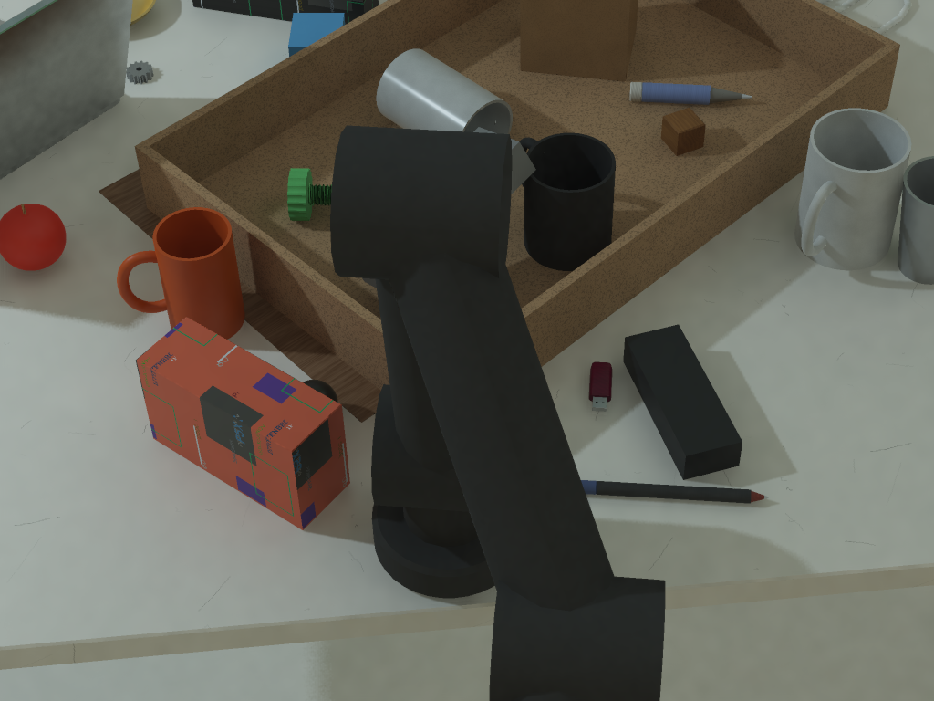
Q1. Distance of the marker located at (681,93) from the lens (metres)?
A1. ~1.71 meters

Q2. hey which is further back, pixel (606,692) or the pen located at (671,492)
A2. The pen located at (671,492)

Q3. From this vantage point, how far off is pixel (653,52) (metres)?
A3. ~1.78 meters

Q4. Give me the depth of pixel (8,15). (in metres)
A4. ~1.85 meters

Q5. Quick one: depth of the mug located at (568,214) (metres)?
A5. ~1.51 meters

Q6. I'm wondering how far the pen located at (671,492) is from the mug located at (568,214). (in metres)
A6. ~0.27 meters

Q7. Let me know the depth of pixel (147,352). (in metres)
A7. ~1.38 meters

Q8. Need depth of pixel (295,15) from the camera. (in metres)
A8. ~1.76 meters

